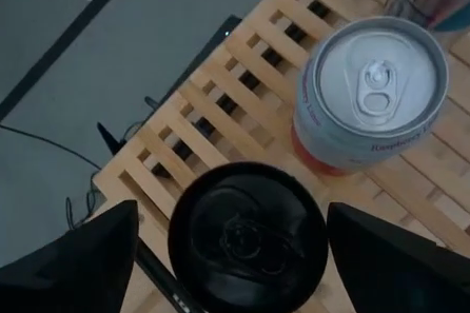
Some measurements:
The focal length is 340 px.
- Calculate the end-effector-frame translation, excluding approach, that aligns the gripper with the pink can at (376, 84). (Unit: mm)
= right by 59, then up by 37
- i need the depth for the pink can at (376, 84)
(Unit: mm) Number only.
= 141
